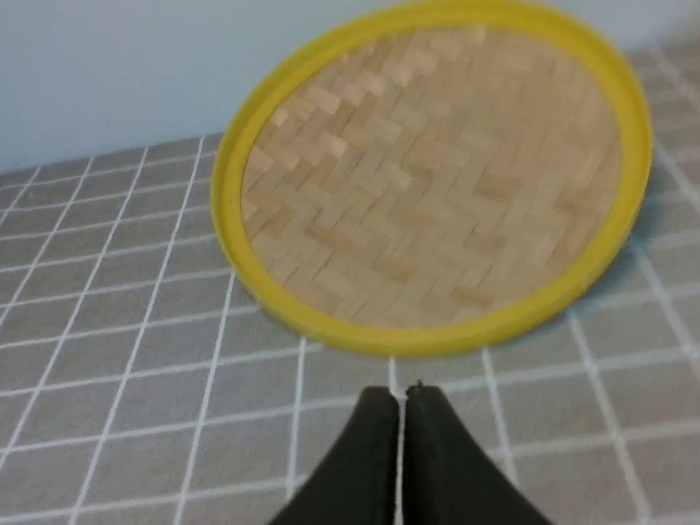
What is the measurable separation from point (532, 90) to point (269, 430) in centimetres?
25.4

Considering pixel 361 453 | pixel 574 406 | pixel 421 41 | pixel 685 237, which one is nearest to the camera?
pixel 361 453

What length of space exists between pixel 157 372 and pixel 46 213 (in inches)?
8.80

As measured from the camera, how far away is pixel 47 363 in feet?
1.244

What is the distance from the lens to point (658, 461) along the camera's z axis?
0.260 meters

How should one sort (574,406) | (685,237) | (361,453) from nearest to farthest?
1. (361,453)
2. (574,406)
3. (685,237)

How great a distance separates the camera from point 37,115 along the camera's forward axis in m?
0.554

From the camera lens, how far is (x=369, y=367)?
329mm

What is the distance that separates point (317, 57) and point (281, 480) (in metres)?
0.281

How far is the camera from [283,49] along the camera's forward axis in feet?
1.731

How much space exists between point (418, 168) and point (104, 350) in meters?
0.209

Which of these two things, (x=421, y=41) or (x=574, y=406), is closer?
(x=574, y=406)

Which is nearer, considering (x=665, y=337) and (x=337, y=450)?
(x=337, y=450)

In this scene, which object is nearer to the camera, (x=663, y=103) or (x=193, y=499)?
(x=193, y=499)

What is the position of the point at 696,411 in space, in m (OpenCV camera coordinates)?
(0.148, 0.064, 0.274)

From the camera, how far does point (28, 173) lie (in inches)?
22.39

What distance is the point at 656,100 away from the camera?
47.3cm

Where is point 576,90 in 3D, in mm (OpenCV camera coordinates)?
(136, -103, 391)

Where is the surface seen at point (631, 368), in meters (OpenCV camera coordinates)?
(0.129, 0.049, 0.296)

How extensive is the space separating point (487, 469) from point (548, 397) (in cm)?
22.2

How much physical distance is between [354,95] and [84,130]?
0.258m

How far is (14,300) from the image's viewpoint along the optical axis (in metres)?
0.433

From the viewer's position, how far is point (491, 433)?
0.284 metres
